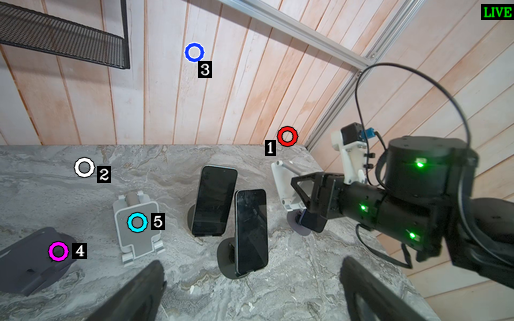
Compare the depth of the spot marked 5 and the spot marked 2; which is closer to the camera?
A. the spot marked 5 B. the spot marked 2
A. the spot marked 5
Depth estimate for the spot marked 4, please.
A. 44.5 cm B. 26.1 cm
B. 26.1 cm
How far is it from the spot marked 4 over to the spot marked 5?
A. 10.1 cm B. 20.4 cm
A. 10.1 cm
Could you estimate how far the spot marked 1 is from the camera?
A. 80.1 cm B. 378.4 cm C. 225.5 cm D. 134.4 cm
A. 80.1 cm
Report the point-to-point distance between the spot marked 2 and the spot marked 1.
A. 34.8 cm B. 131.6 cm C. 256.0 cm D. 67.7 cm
D. 67.7 cm
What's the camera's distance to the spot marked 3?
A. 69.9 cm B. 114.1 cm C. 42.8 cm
C. 42.8 cm
